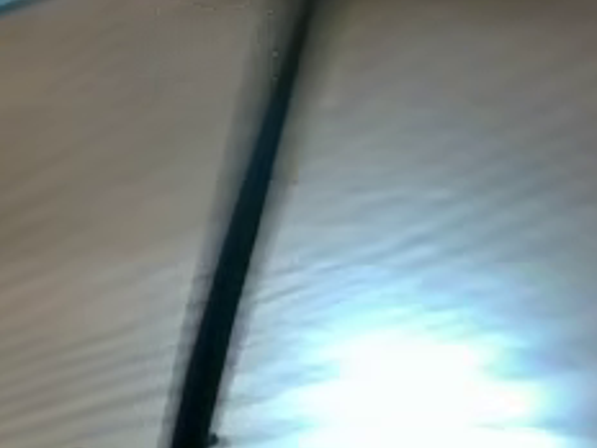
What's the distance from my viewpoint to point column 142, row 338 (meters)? 0.195 m
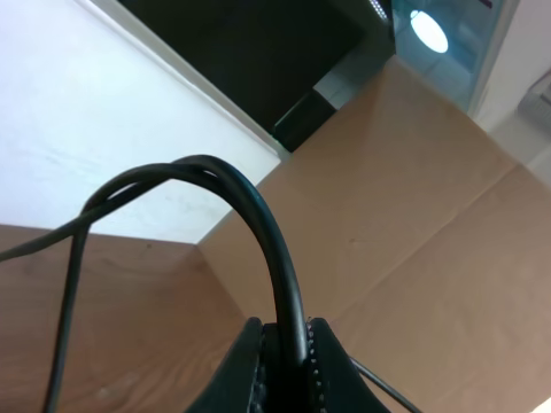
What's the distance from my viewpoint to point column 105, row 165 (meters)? 0.642 m
